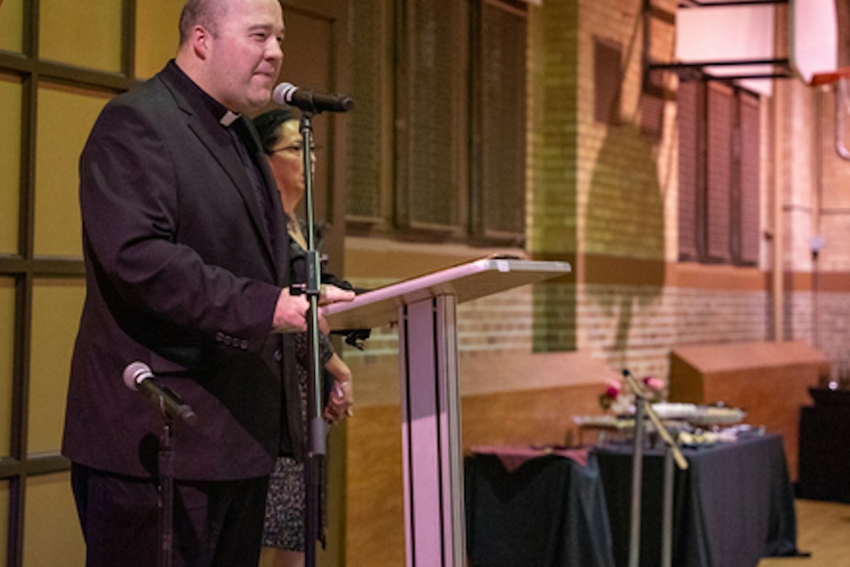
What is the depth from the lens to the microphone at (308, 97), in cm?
275.0
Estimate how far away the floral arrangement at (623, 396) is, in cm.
807.0
